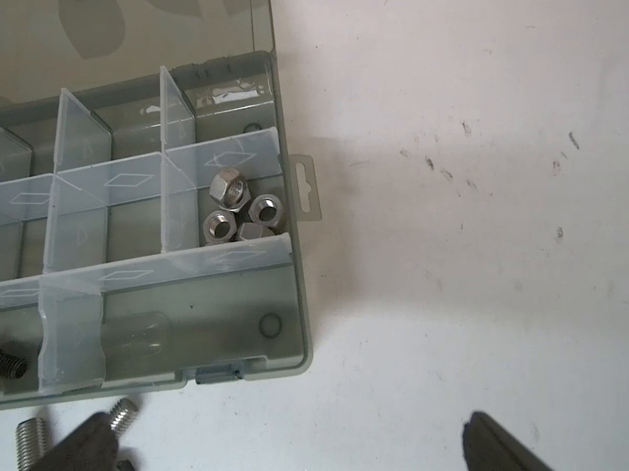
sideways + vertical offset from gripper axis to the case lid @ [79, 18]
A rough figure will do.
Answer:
Move the gripper 21cm left and 11cm up.
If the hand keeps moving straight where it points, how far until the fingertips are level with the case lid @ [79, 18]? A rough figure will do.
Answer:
Around 35cm to go.
